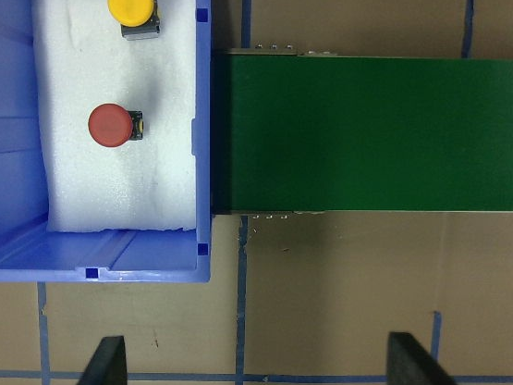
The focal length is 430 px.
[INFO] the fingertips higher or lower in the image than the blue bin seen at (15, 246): Lower.
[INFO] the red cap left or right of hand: Left.
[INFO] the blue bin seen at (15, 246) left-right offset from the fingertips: Left 21 centimeters.
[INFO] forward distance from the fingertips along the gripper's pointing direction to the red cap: 22 centimeters.
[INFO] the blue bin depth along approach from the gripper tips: 25 centimeters.
